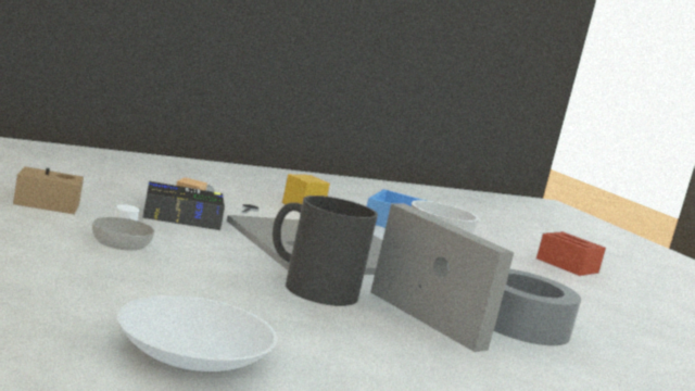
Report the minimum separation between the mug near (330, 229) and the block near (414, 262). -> 23 mm.
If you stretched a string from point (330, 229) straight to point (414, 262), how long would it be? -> 104 mm.
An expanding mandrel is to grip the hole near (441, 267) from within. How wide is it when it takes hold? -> 22 mm.
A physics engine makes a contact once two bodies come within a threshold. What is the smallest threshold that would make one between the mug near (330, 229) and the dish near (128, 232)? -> 130 mm.
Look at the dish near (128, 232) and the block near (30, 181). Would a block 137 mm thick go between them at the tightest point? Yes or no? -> No.
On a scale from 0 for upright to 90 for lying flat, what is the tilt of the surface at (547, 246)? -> 0°.
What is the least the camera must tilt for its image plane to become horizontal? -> 78°.
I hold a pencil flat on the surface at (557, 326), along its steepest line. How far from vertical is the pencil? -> 0°.
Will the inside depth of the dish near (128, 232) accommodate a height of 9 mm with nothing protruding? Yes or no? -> Yes.
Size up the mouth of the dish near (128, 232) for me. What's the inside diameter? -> 66 mm.
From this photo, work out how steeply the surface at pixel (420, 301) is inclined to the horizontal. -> 90°.
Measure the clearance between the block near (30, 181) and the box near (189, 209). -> 77 mm.
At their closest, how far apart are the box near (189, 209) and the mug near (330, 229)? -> 137 mm.
